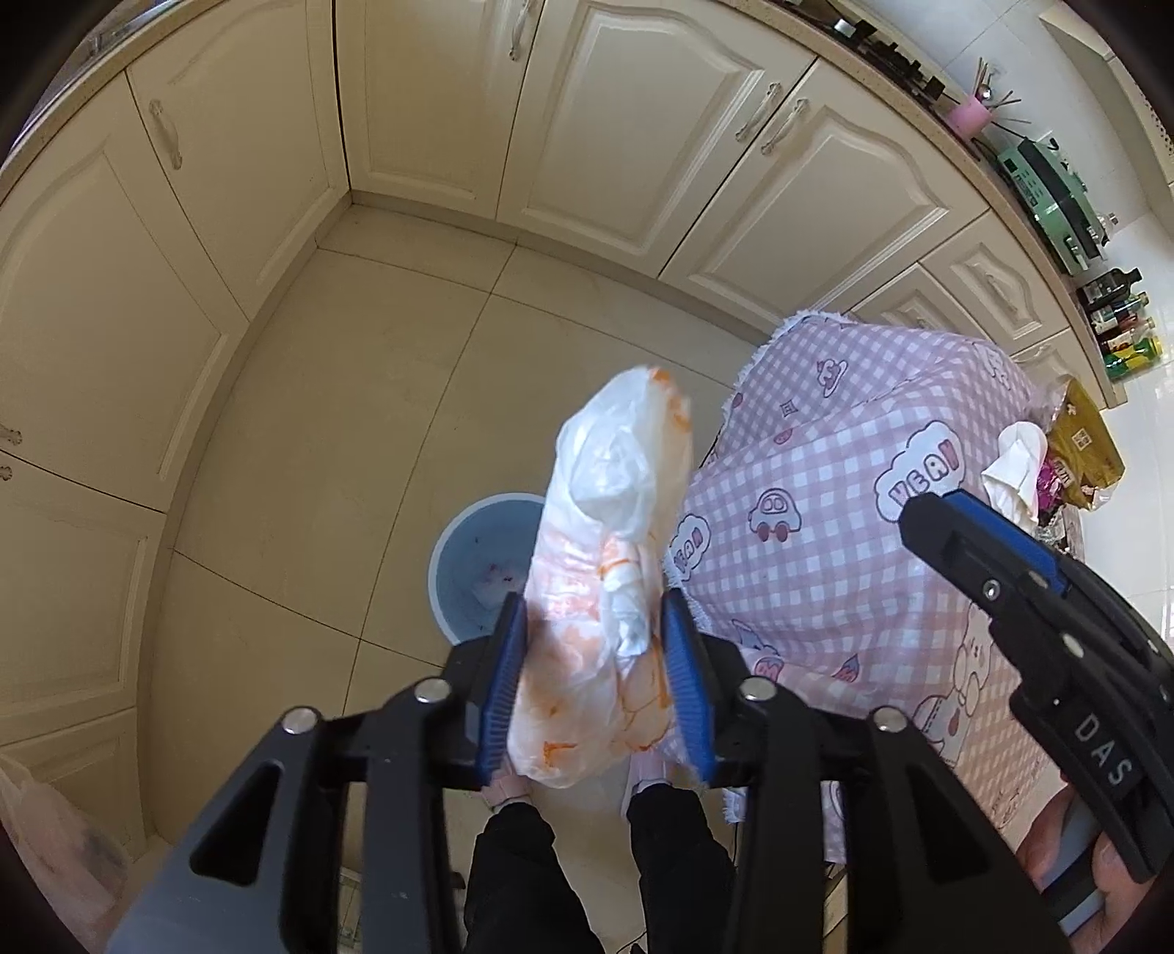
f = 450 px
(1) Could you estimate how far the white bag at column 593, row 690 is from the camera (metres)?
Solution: The depth is 0.110 metres.
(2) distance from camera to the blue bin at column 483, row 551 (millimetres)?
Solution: Its depth is about 793 millimetres.
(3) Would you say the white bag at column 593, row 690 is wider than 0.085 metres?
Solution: no
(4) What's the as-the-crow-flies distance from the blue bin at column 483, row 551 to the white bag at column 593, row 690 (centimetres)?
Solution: 71.2 centimetres or so.
